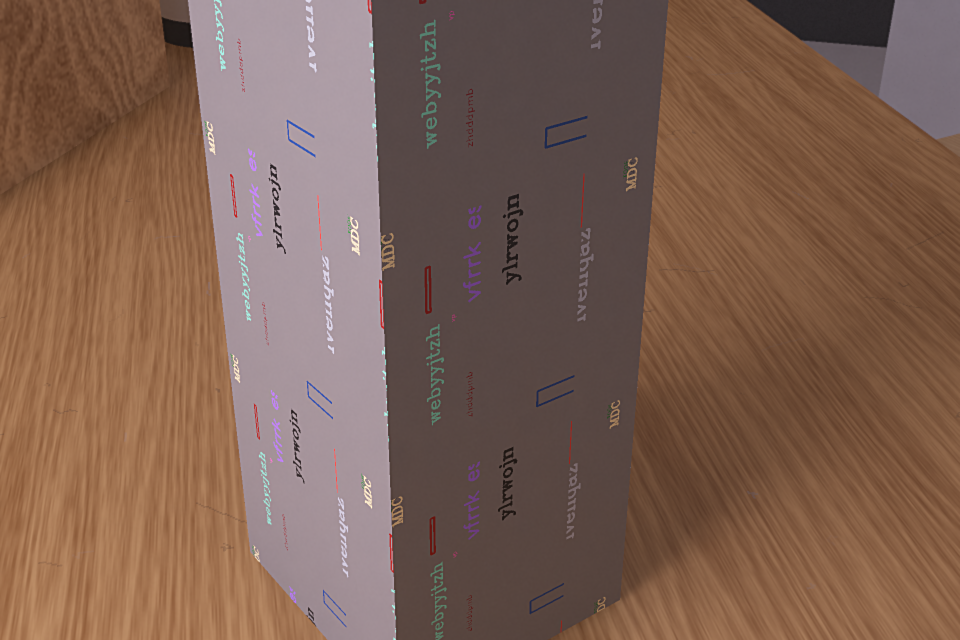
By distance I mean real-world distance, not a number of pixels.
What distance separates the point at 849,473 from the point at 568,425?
132 mm

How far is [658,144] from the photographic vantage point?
60.4 centimetres

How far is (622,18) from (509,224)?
4.6 cm

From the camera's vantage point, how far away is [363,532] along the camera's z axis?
0.910ft

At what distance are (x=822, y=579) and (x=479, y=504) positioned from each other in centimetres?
11.4

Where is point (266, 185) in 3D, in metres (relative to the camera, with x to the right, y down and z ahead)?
(-0.045, -0.028, 0.264)

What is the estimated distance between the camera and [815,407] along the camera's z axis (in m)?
0.409

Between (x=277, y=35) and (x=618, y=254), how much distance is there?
8.6 cm

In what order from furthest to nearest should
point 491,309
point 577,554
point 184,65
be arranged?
point 184,65 > point 577,554 > point 491,309

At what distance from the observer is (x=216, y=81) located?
269mm

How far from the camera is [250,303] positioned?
291 millimetres

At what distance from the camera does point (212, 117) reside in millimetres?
277

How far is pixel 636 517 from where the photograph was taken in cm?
36.0

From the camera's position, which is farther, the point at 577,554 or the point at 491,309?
the point at 577,554

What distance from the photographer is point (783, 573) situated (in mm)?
340

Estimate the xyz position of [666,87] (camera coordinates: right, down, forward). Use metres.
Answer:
(0.100, -0.125, 0.674)

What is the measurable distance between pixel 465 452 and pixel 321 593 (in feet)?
0.221

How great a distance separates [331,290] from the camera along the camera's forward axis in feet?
0.833

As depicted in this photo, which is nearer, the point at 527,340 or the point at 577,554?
the point at 527,340

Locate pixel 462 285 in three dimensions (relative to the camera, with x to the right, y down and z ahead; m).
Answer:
(-0.003, -0.007, 0.248)

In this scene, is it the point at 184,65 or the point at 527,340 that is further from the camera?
the point at 184,65

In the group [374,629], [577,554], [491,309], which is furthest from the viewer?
[577,554]

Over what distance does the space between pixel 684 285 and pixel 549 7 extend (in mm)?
261
